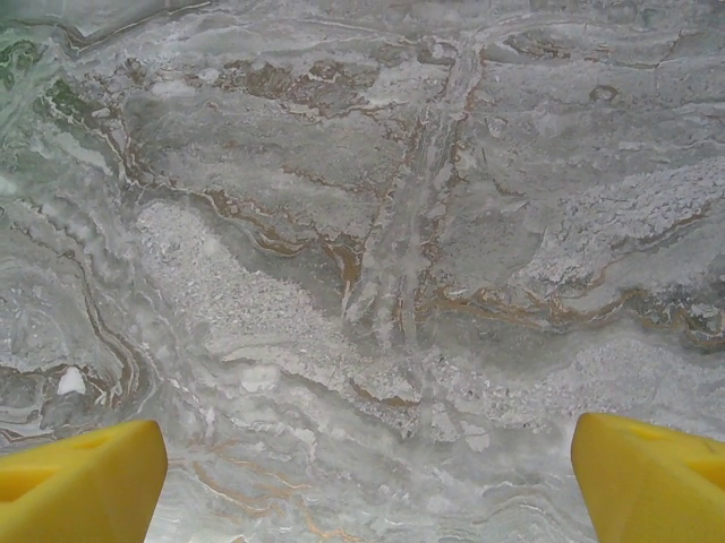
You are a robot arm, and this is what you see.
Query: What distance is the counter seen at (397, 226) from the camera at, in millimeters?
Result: 262 millimeters.
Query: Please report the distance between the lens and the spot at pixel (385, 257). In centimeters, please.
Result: 25.9 centimeters.
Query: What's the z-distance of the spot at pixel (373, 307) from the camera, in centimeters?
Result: 25.4 centimeters.
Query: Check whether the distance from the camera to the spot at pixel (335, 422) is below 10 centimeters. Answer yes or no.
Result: No.
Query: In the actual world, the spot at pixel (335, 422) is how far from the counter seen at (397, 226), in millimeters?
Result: 117 millimeters.
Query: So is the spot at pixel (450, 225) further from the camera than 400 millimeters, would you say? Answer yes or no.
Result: No.
